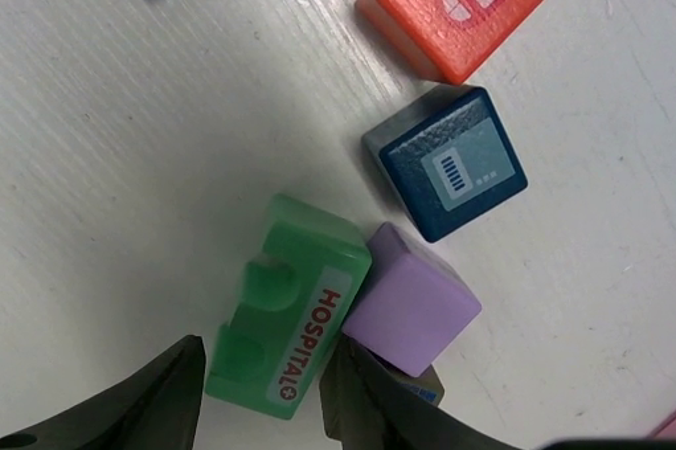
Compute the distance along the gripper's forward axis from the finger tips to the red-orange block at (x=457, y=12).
0.040 m.

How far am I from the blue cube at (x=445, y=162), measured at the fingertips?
Close to 0.069 m.

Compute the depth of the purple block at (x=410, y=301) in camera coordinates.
Looks like 0.145 m.

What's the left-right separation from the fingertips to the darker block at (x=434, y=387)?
0.050 m right, more or less.

